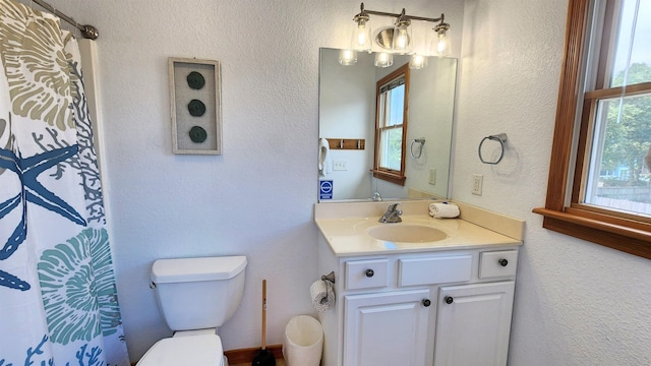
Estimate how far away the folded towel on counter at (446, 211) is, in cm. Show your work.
Edge pixels: (428, 210), (460, 210)
Real span ~ 19.1 cm
Apparent span = 460 - 428 = 32 px
Focal length ~ 280 px
Distance from the camera = focal length * real span / apparent span = 280 * 19.1 / 32 = 167.1 cm
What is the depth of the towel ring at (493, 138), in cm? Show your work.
Edge pixels: (492, 134), (492, 165)
Real span ~ 15.2 cm
Apparent span = 165 - 134 = 31 px
Distance from the camera = focal length * real span / apparent span = 280 * 15.2 / 31 = 137.3 cm
